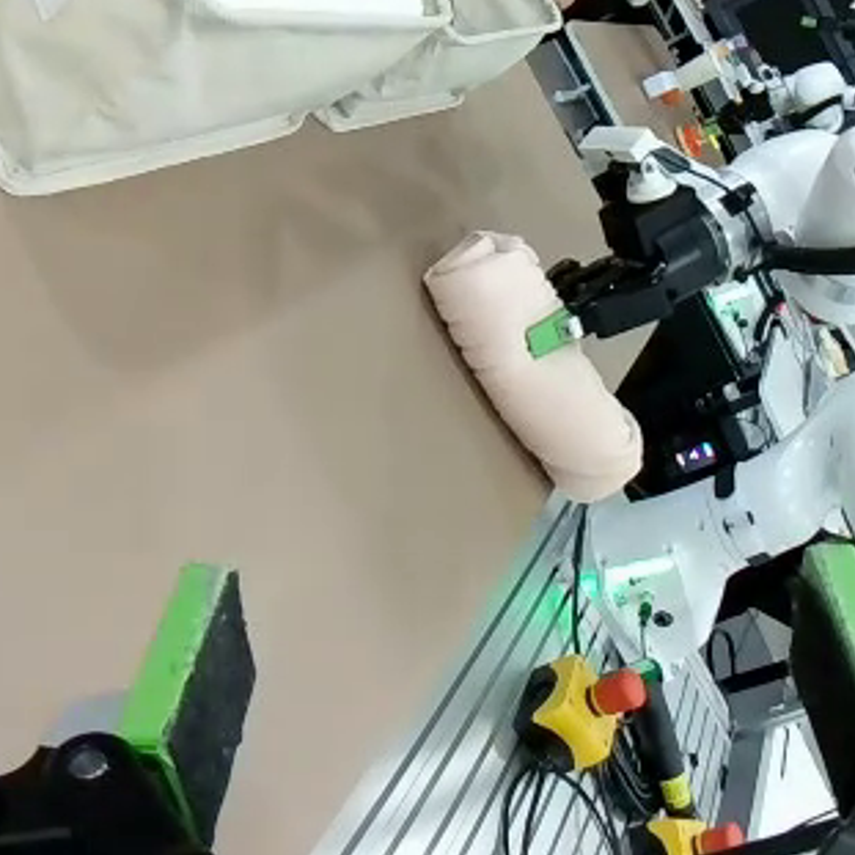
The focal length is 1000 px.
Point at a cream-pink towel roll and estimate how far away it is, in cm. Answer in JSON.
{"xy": [487, 287], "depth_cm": 68.7}
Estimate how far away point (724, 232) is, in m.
0.75
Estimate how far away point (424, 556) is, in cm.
56.7
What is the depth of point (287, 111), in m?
0.58
